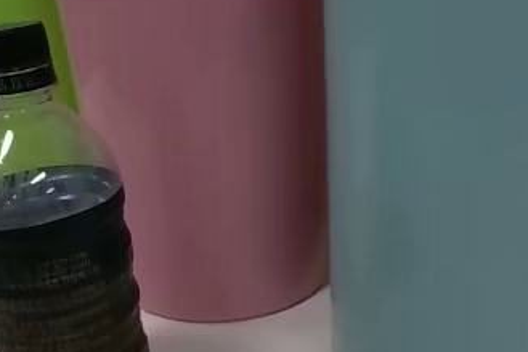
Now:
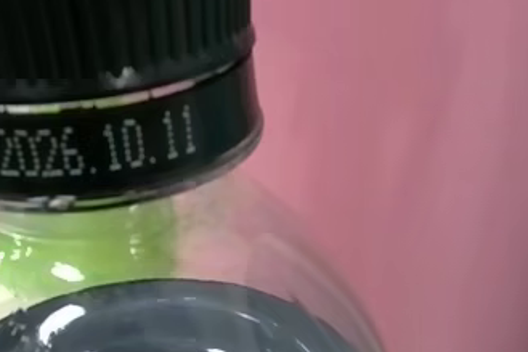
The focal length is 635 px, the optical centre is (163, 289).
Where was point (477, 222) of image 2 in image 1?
[224, 160]
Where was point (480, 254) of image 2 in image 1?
[231, 178]
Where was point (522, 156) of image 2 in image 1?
[236, 126]
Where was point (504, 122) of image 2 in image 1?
[222, 109]
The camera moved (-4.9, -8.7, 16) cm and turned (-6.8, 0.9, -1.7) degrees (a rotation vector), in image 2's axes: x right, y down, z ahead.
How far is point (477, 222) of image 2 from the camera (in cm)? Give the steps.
In image 1: (224, 160)
Lens distortion: small
Corrected for the turn = (224, 160) rotated by (6.8, -0.9, 1.7) degrees = (221, 81)
Disparity in x = 221 − 477 = -256 px
Pixels from centre = 221 − 163 = 58 px
Depth = (focal length × move right − pixels from centre × move ahead) / disparity = (635 × (-4.9) − 58 × 16) / (-256) = (-3111.5 − 928) / (-256) = -4039.5 / (-256) = 15.8 cm
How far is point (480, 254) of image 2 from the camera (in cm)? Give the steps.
In image 1: (231, 178)
Lens distortion: small
Corrected for the turn = (231, 178) rotated by (6.8, -0.9, 1.7) degrees = (227, 101)
Disparity in x = 227 − 480 = -253 px
Pixels from centre = 227 − 163 = 64 px
Depth = (focal length × move right − pixels from centre × move ahead) / disparity = (635 × (-4.9) − 64 × 16) / (-253) = (-3111.5 − 1024) / (-253) = -4135.5 / (-253) = 16.3 cm
